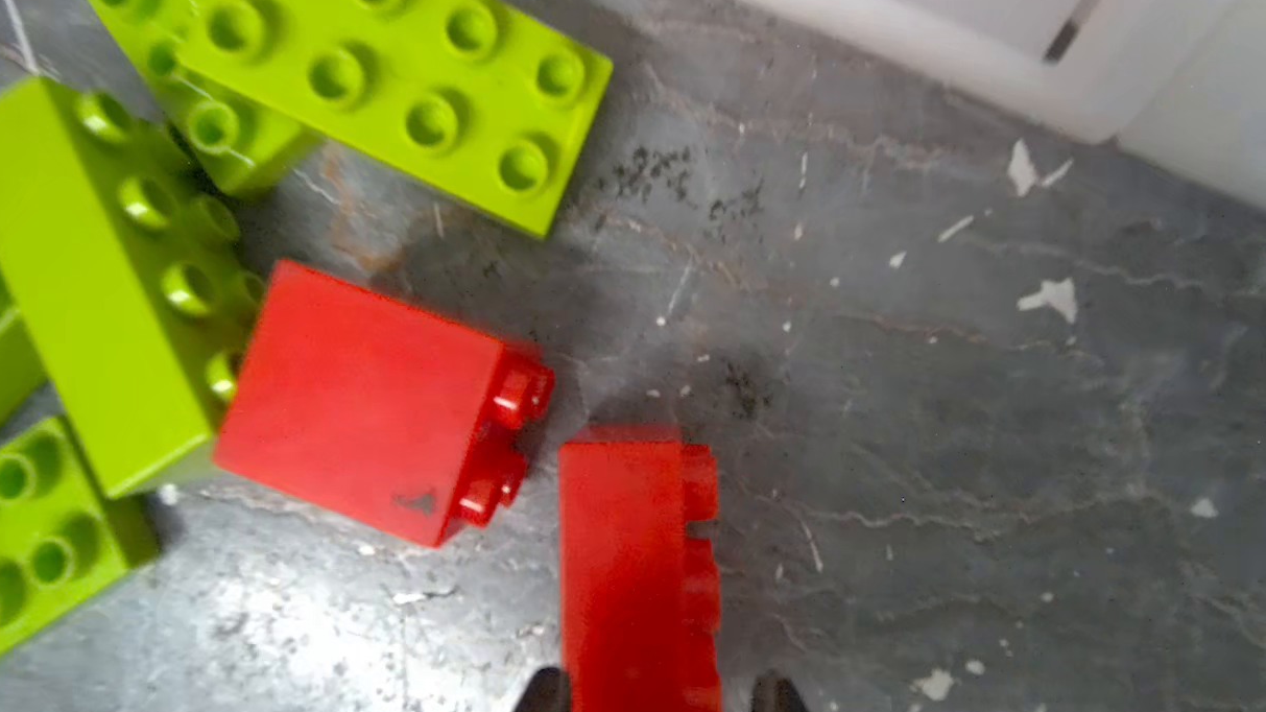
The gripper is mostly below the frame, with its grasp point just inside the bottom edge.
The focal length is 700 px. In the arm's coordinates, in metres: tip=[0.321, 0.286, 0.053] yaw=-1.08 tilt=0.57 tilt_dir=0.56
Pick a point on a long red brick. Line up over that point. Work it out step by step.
Long red brick: at (636, 545)
Going straight down, the gripper lands at: (662, 674)
Error right in the image: about -0.004 m
Error up in the image: about 0.017 m
Image right, in the arm's axes = (cos(yaw), sin(yaw)) = (cos(-1.08), sin(-1.08)) = (0.471, -0.882)
Image up, in the arm's axes = (-sin(yaw), cos(yaw)) = (0.882, 0.471)
Move = error right * image right + error up * image up = -0.004 * (0.471, -0.882) + 0.017 * (0.882, 0.471) = (0.013, 0.012) m
Target = tip + move = (0.321, 0.286) + (0.013, 0.012) = (0.334, 0.298) m
Length of the move = sqrt(0.013^2 + 0.012^2) = 0.018 m
Lined up before the move (within 0.02 m)? 0.018 < 0.02, so yes
